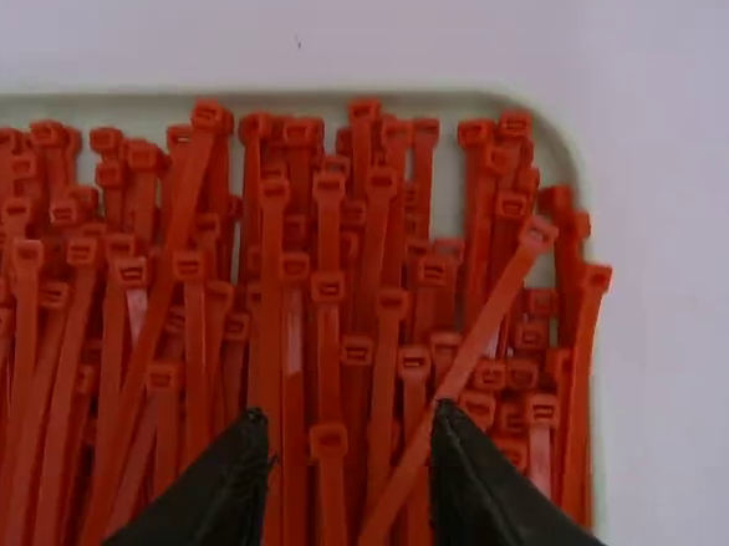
What is the depth gap between the gripper fingertips and the tray at (127, 101), along the approach direction only?
1: 95 mm
2: 161 mm
3: 57 mm
1: 95 mm
Gripper-to-tray at (127, 101) alignment offset, please.
1: left: 73 mm, up: 47 mm
2: left: 73 mm, down: 47 mm
3: right: 73 mm, up: 47 mm
4: right: 73 mm, down: 47 mm
1: left: 73 mm, up: 47 mm
